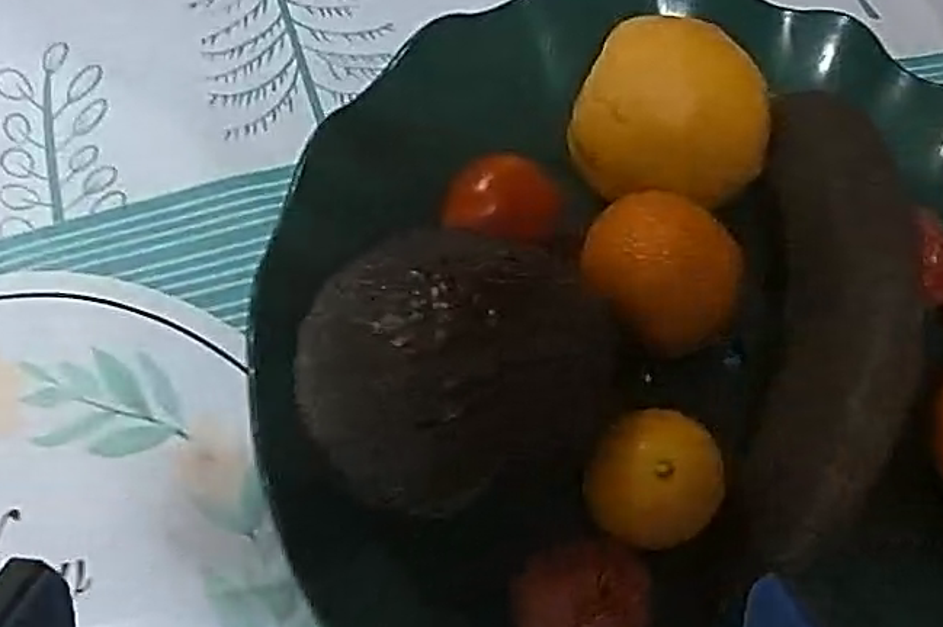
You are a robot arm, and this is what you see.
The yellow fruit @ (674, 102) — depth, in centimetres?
20 centimetres

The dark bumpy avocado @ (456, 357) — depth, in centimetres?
16 centimetres

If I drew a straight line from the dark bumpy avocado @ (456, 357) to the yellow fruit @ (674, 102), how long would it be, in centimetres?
9 centimetres

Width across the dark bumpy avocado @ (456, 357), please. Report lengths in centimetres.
6 centimetres

